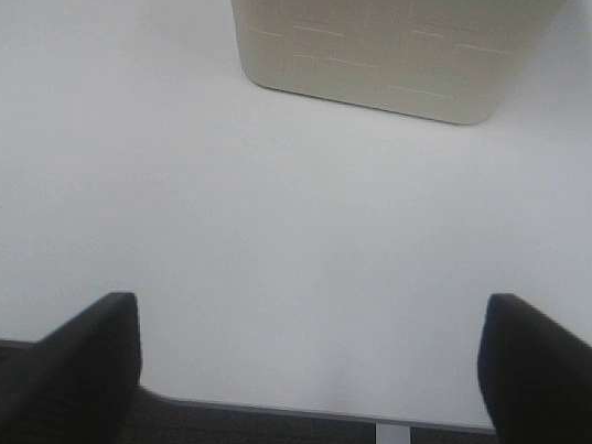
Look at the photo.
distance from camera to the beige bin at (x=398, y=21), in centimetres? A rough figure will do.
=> 30 centimeters
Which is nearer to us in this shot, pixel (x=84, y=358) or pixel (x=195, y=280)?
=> Pixel (x=84, y=358)
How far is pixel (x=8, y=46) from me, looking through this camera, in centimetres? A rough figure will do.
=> 40 centimeters
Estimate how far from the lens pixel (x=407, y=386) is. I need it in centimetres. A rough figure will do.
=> 28 centimeters
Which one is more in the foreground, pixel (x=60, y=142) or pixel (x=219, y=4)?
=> Pixel (x=60, y=142)
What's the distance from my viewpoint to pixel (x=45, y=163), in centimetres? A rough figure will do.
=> 35 centimeters
